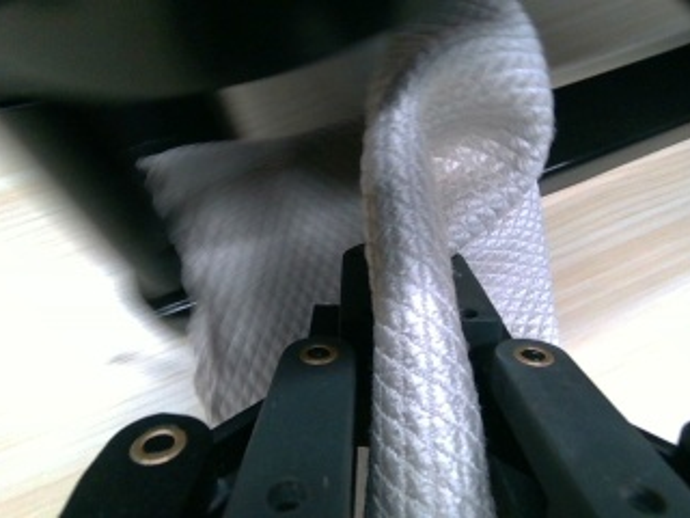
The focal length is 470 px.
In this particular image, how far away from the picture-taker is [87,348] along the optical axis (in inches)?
4.88

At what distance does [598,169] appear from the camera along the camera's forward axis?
148 millimetres

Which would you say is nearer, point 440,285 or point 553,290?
point 440,285

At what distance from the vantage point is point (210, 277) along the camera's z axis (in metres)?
0.112

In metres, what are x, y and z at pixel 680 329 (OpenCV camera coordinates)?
(0.093, 0.019, 0.125)

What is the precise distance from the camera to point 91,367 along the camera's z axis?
122mm

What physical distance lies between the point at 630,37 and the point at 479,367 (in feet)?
0.555

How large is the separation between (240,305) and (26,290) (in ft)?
0.225

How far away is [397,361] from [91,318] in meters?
0.095

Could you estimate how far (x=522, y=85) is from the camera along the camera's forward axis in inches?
3.74

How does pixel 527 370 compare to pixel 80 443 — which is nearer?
pixel 527 370

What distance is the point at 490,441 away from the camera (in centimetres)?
6.9

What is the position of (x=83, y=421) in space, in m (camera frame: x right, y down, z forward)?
(-0.064, 0.040, 0.116)

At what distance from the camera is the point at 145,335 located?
125 millimetres

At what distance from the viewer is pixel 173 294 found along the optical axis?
0.377ft

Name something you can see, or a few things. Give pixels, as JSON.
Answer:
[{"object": "cloth", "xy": [443, 216]}]

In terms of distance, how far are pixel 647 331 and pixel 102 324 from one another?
0.148 meters
